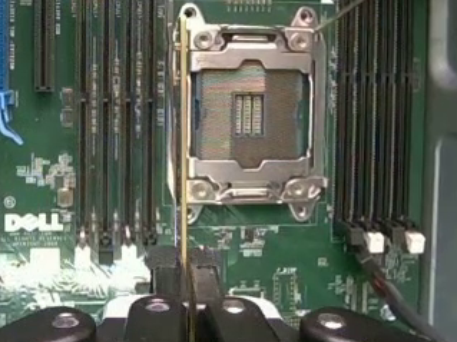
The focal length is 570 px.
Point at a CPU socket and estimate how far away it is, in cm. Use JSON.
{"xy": [258, 77], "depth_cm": 26.7}
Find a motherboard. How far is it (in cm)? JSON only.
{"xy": [99, 75], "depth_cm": 25.7}
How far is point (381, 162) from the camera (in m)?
0.273
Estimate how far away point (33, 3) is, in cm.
25.4
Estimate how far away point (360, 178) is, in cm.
27.2
